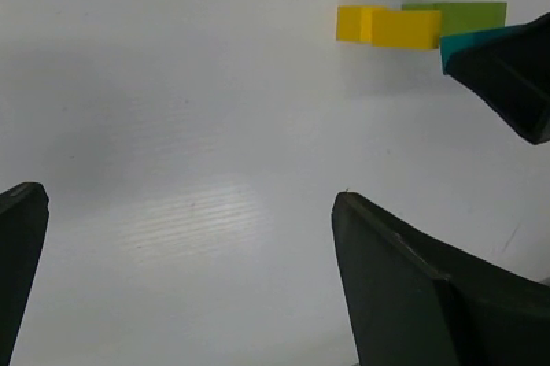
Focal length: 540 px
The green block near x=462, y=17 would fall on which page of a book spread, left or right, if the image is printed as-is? right
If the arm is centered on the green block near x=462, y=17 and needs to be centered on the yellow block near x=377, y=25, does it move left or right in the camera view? left
